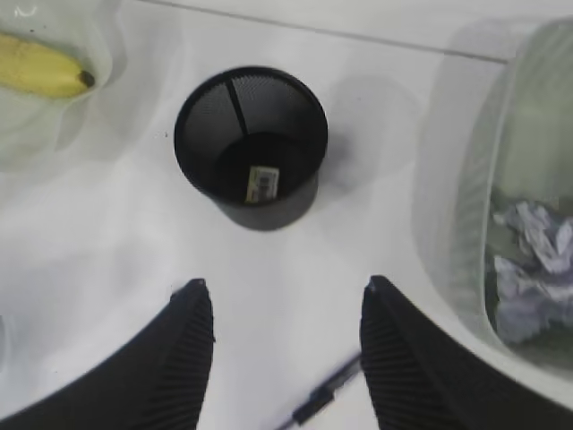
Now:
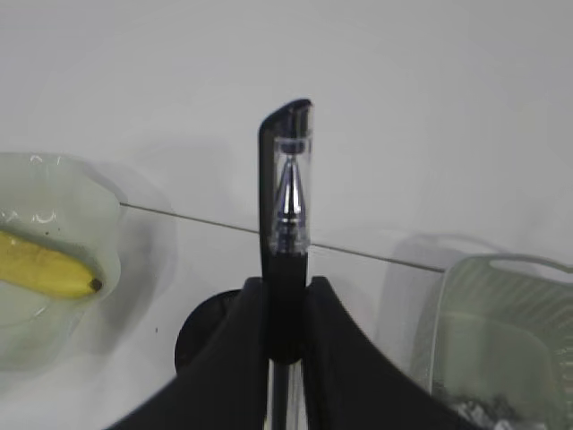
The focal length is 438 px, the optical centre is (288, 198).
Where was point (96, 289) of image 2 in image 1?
[88, 85]
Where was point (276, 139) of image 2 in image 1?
moved
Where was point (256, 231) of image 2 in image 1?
[277, 22]
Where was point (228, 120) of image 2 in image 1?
out of view
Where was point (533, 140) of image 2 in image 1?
out of view
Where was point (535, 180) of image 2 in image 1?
out of view
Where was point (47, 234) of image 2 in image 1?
[33, 31]
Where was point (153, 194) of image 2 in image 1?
out of view
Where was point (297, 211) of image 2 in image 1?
moved
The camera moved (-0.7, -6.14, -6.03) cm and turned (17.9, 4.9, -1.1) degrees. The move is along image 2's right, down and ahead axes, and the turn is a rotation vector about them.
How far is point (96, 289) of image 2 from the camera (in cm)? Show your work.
Same point in image 1: (88, 85)
Lens distortion: small
Corrected for the turn = (88, 85) rotated by (-17.9, -4.9, 1.1) degrees = (49, 218)
Disparity in y = 218 - 289 = -71 px
Pixels from centre = 218 - 198 = 20 px
Depth = (focal length * move down - pixels from centre * move ahead) / disparity = (438 * (-6.14) - 20 * (-6.03)) / (-71) = (-2689.32 - (-120.6)) / (-71) = -2568.72 / (-71) = 36.2 cm
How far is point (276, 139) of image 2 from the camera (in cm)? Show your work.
Same point in image 1: it moved, so can't triangulate
Estimated depth ~ 10.1 cm
